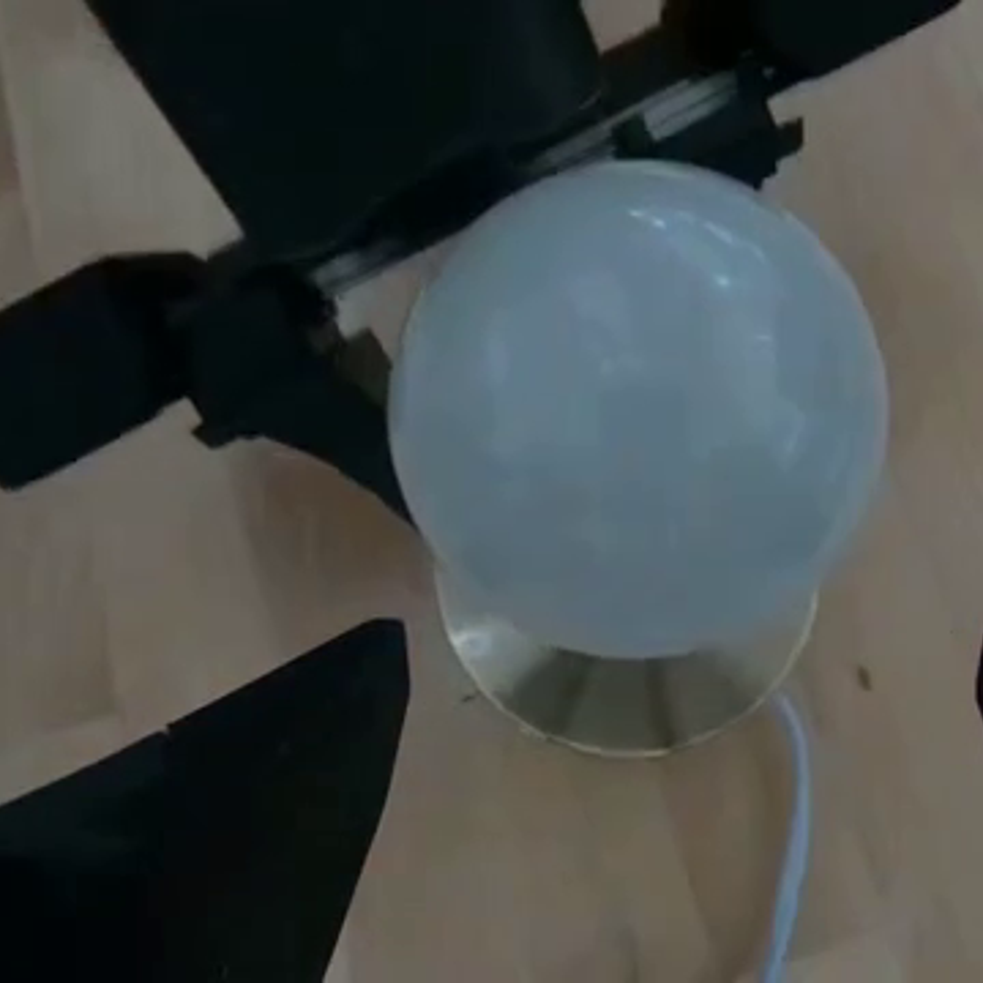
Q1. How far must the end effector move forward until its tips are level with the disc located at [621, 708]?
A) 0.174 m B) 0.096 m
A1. B)

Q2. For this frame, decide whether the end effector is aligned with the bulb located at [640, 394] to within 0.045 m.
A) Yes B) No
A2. A)

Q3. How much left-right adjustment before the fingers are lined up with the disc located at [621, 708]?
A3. left 0.008 m

